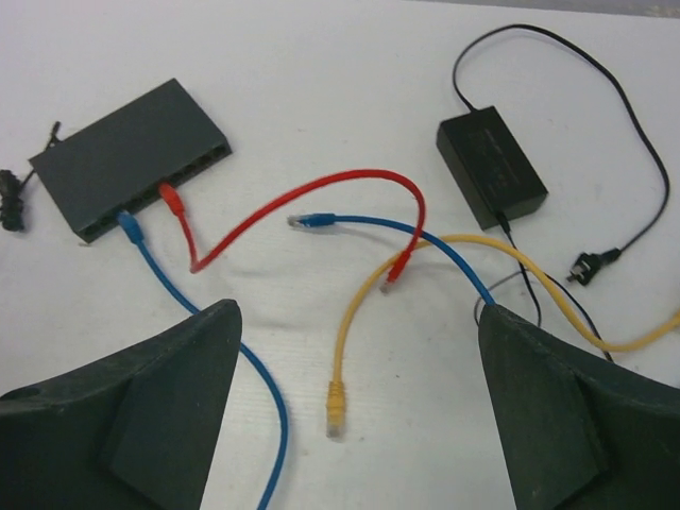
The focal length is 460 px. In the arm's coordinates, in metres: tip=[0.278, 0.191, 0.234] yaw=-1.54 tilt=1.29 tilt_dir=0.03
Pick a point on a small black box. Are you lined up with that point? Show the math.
Small black box: at (504, 190)
Where the gripper would land if lowered vertically: (366, 399)
Gap right in the picture ≈ 0.120 m
Gap up in the picture ≈ 0.170 m
Picture right, in the arm's axes = (cos(yaw), sin(yaw)) = (cos(-1.54), sin(-1.54)) = (0.031, -1.000)
Picture up, in the arm's axes = (-sin(yaw), cos(yaw)) = (1.000, 0.031)
Move = gap right × picture right + gap up × picture up = 0.120 × (0.031, -1.000) + 0.170 × (1.000, 0.031) = (0.174, -0.115) m
Target = tip + move = (0.278, 0.191) + (0.174, -0.115) = (0.452, 0.076) m
Distance to move = √(0.174² + (-0.115)²) = 0.209 m
Lined up (within 0.02 m)? 0.209 ≥ 0.02, so no
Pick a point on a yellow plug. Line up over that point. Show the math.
Yellow plug: at (338, 388)
Where the gripper would land if lowered vertically: (366, 399)
Gap right in the picture ≈ -0.022 m
Gap up in the picture ≈ 0.008 m
Picture right, in the arm's axes = (cos(yaw), sin(yaw)) = (cos(-1.54), sin(-1.54)) = (0.031, -1.000)
Picture up, in the arm's axes = (-sin(yaw), cos(yaw)) = (1.000, 0.031)
Move = gap right × picture right + gap up × picture up = -0.022 × (0.031, -1.000) + 0.008 × (1.000, 0.031) = (0.007, 0.022) m
Target = tip + move = (0.278, 0.191) + (0.007, 0.022) = (0.285, 0.213) m
Distance to move = √(0.007² + 0.022²) = 0.023 m
Already lined up (within 0.02 m)? 0.023 ≥ 0.02, so no
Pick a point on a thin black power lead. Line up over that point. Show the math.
Thin black power lead: at (591, 262)
Where the gripper would land if lowered vertically: (366, 399)
Gap right in the picture ≈ 0.190 m
Gap up in the picture ≈ 0.108 m
Picture right, in the arm's axes = (cos(yaw), sin(yaw)) = (cos(-1.54), sin(-1.54)) = (0.031, -1.000)
Picture up, in the arm's axes = (-sin(yaw), cos(yaw)) = (1.000, 0.031)
Move = gap right × picture right + gap up × picture up = 0.190 × (0.031, -1.000) + 0.108 × (1.000, 0.031) = (0.114, -0.187) m
Target = tip + move = (0.278, 0.191) + (0.114, -0.187) = (0.392, 0.004) m
Distance to move = √(0.114² + (-0.187)²) = 0.219 m
Already lined up (within 0.02 m)? 0.219 ≥ 0.02, so no
